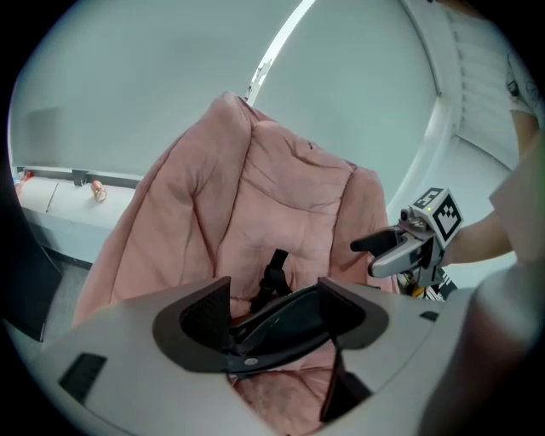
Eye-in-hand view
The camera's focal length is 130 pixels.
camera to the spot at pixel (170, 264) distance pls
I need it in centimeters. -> 14.8 centimeters
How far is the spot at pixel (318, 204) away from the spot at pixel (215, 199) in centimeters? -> 30.8 centimeters
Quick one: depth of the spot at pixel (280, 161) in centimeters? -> 34.0 centimeters
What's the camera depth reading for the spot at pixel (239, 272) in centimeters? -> 29.3 centimeters
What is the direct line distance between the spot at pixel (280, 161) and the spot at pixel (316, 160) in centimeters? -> 11.3 centimeters
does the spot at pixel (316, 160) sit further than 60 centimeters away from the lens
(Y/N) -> N
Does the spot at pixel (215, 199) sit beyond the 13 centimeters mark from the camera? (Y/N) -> Y
